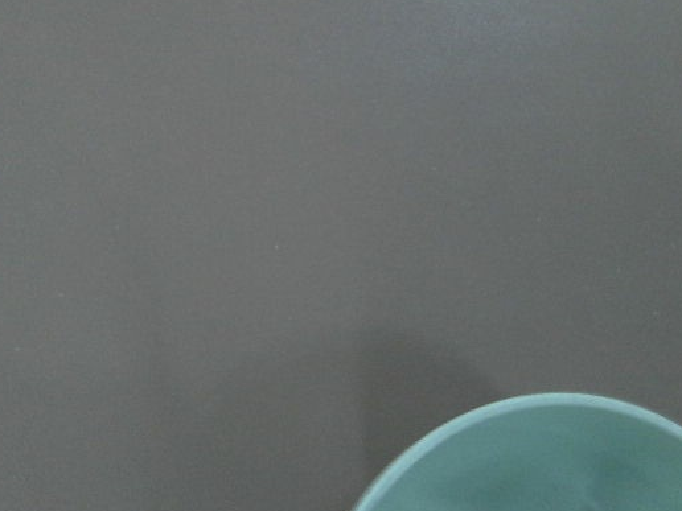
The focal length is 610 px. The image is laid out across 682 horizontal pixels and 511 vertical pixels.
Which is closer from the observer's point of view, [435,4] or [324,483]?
[324,483]

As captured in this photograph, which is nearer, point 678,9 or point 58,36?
point 58,36

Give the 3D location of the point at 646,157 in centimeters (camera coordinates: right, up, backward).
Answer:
(12.0, 3.9, -24.6)

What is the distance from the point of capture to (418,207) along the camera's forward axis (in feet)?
0.742

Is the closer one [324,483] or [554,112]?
[324,483]

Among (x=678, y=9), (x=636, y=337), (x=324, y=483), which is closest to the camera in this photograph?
(x=324, y=483)

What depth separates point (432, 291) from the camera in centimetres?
22.0

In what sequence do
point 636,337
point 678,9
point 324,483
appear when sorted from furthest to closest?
1. point 678,9
2. point 636,337
3. point 324,483

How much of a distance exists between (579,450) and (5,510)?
177mm

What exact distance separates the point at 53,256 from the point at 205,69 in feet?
0.282

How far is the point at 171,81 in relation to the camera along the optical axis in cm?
22.1

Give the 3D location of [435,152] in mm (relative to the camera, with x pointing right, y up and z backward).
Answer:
(35, 39, -232)

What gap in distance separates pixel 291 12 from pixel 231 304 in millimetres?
115

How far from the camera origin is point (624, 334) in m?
0.228

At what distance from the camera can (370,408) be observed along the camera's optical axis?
0.679ft

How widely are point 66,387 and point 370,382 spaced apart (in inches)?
3.89

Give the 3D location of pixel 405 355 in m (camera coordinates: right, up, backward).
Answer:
(0.022, -0.035, -0.213)

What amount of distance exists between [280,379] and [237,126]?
9.2 centimetres

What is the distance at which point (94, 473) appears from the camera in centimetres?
18.9

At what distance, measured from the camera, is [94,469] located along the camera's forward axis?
0.189 metres

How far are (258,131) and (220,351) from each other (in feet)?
0.263

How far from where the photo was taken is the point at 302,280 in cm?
21.3

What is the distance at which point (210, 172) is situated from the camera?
8.52 inches
